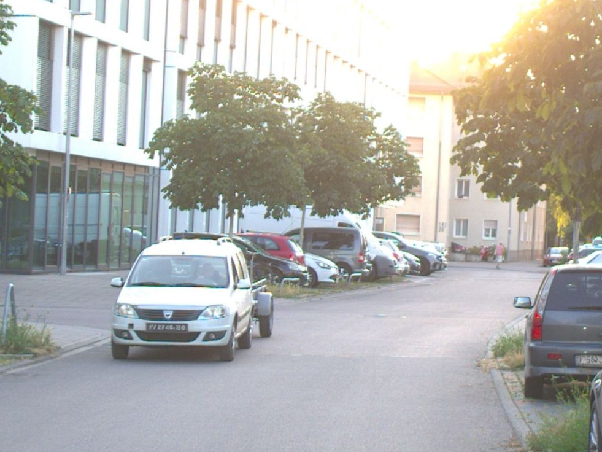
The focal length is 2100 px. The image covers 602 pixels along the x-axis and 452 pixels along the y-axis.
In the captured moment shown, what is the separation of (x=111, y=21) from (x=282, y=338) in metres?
26.7

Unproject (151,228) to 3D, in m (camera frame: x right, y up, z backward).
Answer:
(-4.76, -0.07, -67.02)

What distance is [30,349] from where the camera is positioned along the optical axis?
28.6 m

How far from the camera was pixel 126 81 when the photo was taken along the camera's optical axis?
62813mm

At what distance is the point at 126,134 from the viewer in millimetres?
62885

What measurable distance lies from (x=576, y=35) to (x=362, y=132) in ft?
160

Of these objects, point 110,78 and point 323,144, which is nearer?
point 323,144

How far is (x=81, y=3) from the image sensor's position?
5754cm

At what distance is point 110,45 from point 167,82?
7905 millimetres

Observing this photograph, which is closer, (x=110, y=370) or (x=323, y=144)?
(x=110, y=370)

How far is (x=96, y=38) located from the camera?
59.5m

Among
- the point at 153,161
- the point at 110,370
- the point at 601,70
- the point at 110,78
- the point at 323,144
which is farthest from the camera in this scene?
the point at 153,161

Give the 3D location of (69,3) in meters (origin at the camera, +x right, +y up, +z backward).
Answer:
(-6.16, 5.85, -55.82)

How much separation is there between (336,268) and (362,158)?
3.88m

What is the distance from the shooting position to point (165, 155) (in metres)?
67.0

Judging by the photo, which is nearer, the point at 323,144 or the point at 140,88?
the point at 323,144

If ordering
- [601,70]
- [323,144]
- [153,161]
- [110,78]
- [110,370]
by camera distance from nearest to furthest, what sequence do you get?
[601,70] < [110,370] < [323,144] < [110,78] < [153,161]

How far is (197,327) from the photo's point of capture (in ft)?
93.9

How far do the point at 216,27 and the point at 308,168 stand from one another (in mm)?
20313

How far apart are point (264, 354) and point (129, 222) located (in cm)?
4306

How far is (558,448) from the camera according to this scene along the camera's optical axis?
53.0 feet

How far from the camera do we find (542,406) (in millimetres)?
21697

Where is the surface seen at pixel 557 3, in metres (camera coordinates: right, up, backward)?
(2.08, 1.78, -17.10)
